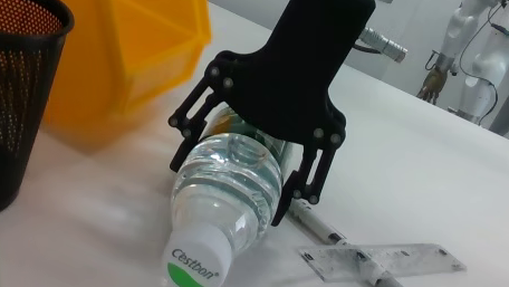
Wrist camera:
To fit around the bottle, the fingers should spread 55 mm.
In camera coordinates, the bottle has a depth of 361 mm.
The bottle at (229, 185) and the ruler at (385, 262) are 146 mm apart.
